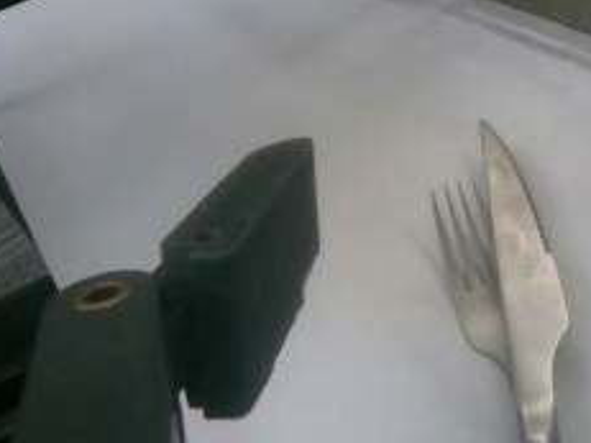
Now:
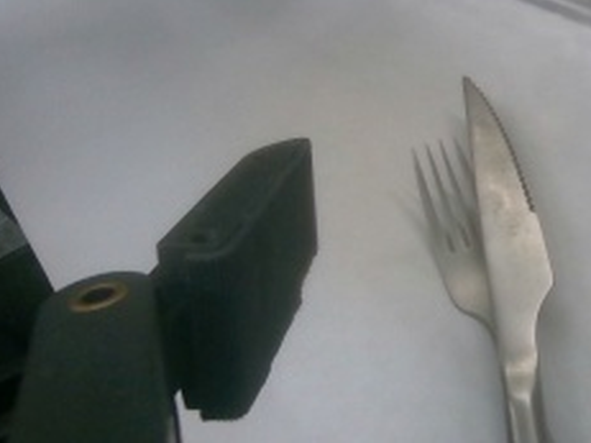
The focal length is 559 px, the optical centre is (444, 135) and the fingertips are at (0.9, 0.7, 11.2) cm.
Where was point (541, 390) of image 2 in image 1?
[557, 430]
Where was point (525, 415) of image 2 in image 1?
out of view
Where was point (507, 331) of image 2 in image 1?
[523, 372]
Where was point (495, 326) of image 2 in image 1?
[511, 367]
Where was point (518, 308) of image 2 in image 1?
[534, 348]
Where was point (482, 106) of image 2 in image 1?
[498, 148]
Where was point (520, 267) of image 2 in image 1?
[536, 308]
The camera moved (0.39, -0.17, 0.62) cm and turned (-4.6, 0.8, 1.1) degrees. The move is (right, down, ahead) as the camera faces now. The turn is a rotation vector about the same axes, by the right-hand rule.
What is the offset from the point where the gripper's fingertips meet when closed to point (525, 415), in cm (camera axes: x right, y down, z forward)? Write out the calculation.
Same point in image 1: out of view, so can't triangulate
Estimated depth ≈ 15.4 cm
Right of the camera = (x - centre x) · depth / focal length = (525 - 444) · 15.4 / 559 = 2.2 cm
Down from the camera = (y - centre y) · depth / focal length = (415 - 135) · 15.4 / 559 = 7.7 cm
Offset = (right, down, depth) - fingertips = (2.2, 7.7, 15.4) - (0.9, 0.7, 11.2) = (1.3, 7.0, 4.2) cm
Between the fingers? no
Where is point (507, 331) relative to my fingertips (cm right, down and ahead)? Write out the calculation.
Same point in image 1: (523, 372)
Lens distortion: small
Without the rotation = (523, 372) rotated by (4.6, -0.8, -1.1) degrees = (517, 319)
Shift in y = 319 - 331 = -12 px
Pixels from centre = 319 - 135 = 184 px
Depth = (focal length · move down - pixels from centre · move ahead) / shift = (559 · (-0.17) - 184 · 0.62) / (-12) = (-95.03 - 114.08) / (-12) = -209.11 / (-12) = 17.4 cm
Right of the camera = (x - centre x) · depth / focal length = (507 - 444) · 17.4 / 559 = 2.0 cm
Down from the camera = (y - centre y) · depth / focal length = (331 - 135) · 17.4 / 559 = 6.1 cm
Offset = (right, down, depth) - fingertips = (2.0, 6.1, 17.4) - (0.9, 0.7, 11.2) = (1.1, 5.4, 6.2) cm
Between the fingers? no
